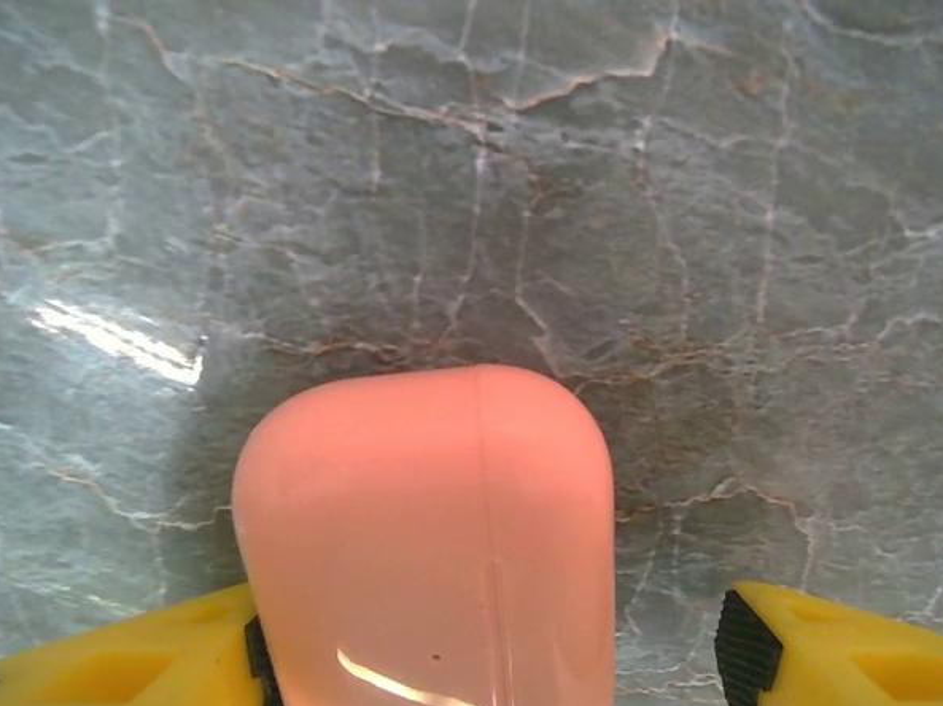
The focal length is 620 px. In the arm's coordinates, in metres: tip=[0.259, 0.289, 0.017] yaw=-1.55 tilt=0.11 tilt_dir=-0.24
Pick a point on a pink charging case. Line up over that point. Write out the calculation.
Pink charging case: pixel (423, 543)
Going straight down, the gripper lands at: (511, 610)
Gap right in the picture ≈ -0.010 m
Gap up in the picture ≈ 0.025 m
Picture right, in the arm's axes = (cos(yaw), sin(yaw)) = (cos(-1.55), sin(-1.55)) = (0.021, -1.000)
Picture up, in the arm's axes = (-sin(yaw), cos(yaw)) = (1.000, 0.021)
Move = gap right * picture right + gap up * picture up = -0.010 * (0.021, -1.000) + 0.025 * (1.000, 0.021) = (0.025, 0.011) m
Goal = tip + move = (0.259, 0.289) + (0.025, 0.011) = (0.284, 0.300) m
Length of the move = sqrt(0.025^2 + 0.011^2) = 0.027 m
Lined up before moving (within 0.02 m)? 0.027 >= 0.02, so no
